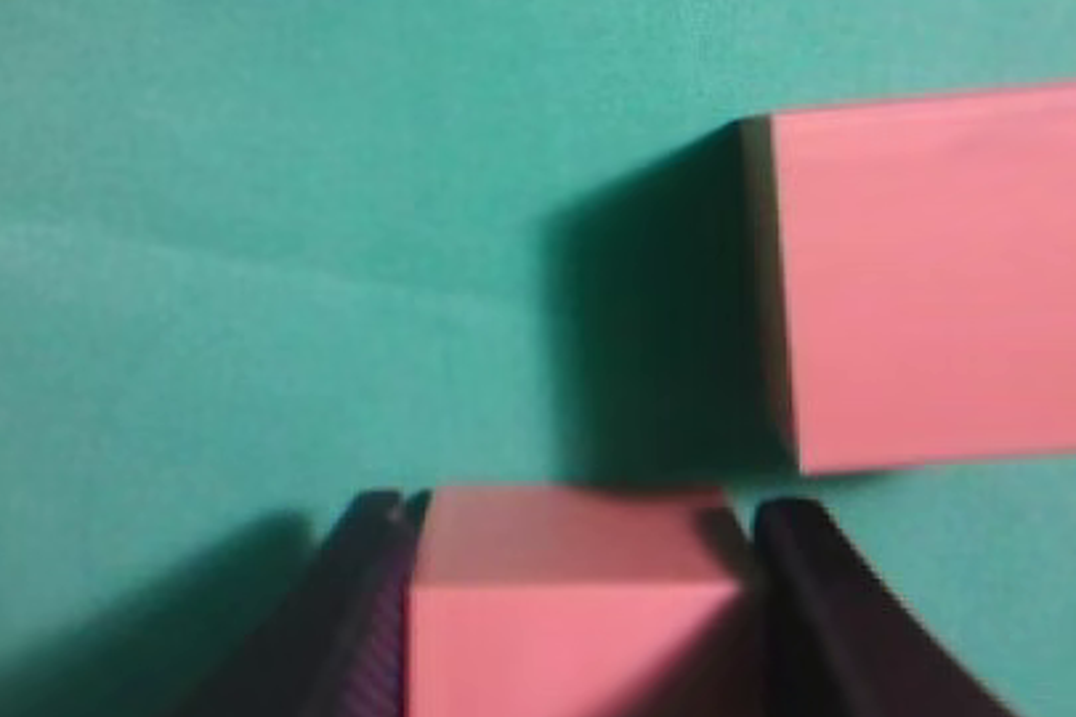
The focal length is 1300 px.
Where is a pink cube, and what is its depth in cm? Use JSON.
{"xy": [580, 622], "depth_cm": 10.7}
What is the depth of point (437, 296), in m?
0.139
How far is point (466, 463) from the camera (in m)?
0.139
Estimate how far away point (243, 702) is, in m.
0.083
